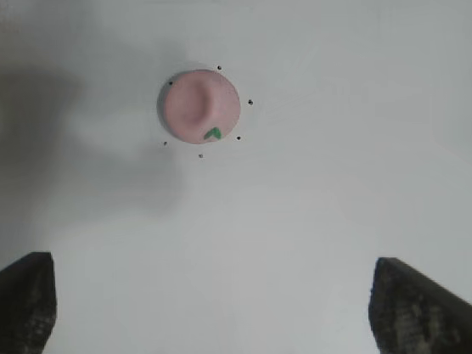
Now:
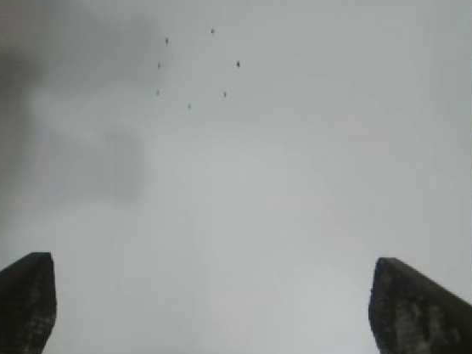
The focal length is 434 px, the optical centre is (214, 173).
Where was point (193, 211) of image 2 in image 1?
[211, 285]
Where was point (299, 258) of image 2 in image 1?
[335, 332]
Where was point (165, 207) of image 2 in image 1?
[181, 283]
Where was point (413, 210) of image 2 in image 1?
[463, 266]
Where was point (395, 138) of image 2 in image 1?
[435, 184]
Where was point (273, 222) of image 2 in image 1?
[302, 292]
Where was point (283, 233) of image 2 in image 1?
[314, 303]
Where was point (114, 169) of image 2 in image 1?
[121, 243]
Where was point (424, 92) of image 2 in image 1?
[466, 127]
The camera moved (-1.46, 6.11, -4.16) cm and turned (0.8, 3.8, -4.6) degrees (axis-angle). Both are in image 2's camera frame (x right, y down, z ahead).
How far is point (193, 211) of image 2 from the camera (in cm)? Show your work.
Match in image 1: (211, 285)
Lens distortion: small
Corrected for the turn = (211, 285) rotated by (-0.8, -3.8, 4.6) degrees = (173, 290)
Disparity in y = 290 - 211 = 79 px
Pixels from centre = 290 - 173 = 117 px
Depth = (focal length × move down - pixels from centre × move ahead) / disparity = (434 × 6.11 - 117 × (-4.16)) / 79 = (2651.74 - (-486.72)) / 79 = 3138.46 / 79 = 39.7 cm
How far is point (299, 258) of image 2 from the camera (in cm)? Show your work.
Match in image 1: (335, 332)
Lens distortion: small
Corrected for the turn = (335, 332) rotated by (-0.8, -3.8, 4.6) degrees = (292, 344)
Disparity in y = 344 - 258 = 86 px
Pixels from centre = 344 - 173 = 171 px
Depth = (focal length × move down - pixels from centre × move ahead) / disparity = (434 × 6.11 - 171 × (-4.16)) / 86 = (2651.74 - (-711.36)) / 86 = 3363.1 / 86 = 39.1 cm
